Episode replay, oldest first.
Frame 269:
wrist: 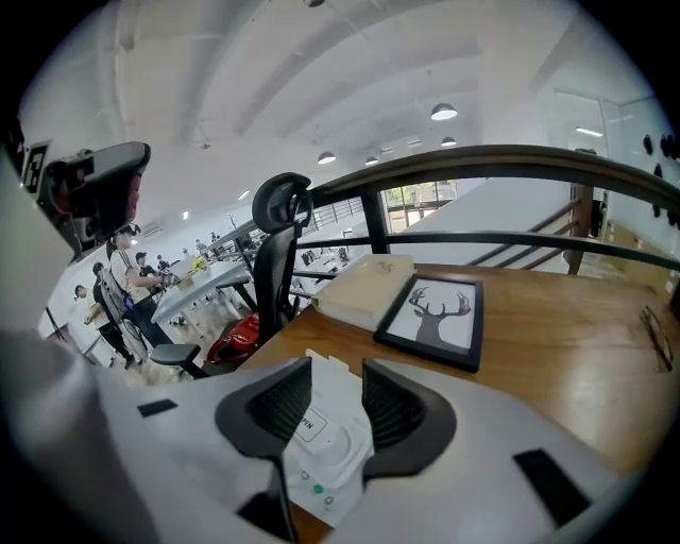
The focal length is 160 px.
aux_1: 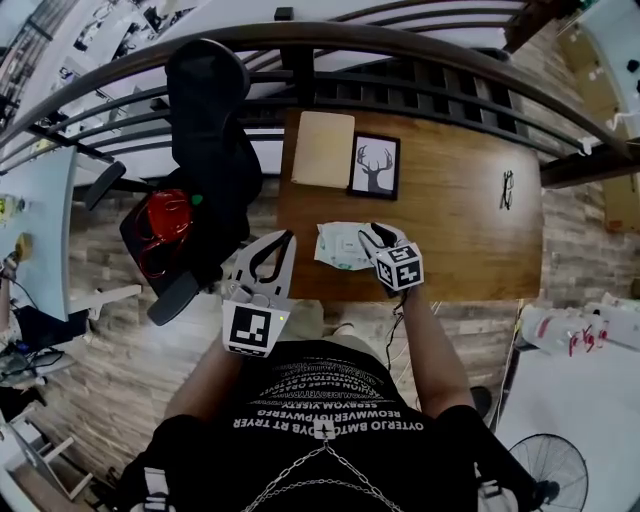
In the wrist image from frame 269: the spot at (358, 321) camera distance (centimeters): 26.9
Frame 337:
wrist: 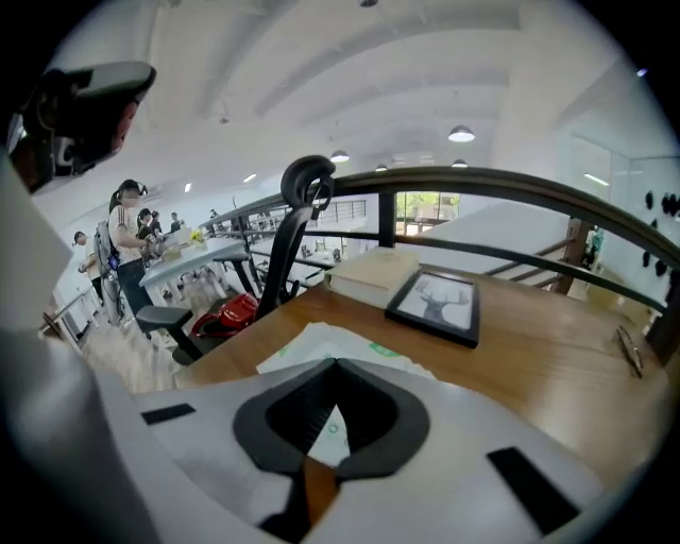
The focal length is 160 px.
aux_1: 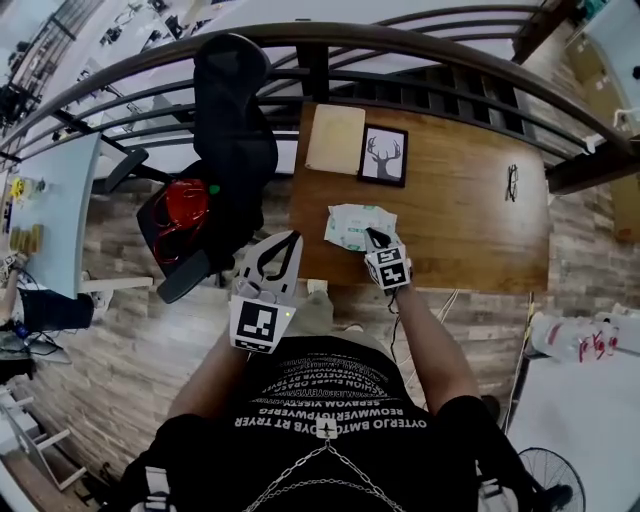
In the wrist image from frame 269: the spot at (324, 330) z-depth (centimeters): 29.0
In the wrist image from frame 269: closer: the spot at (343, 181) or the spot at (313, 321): spot at (313, 321)
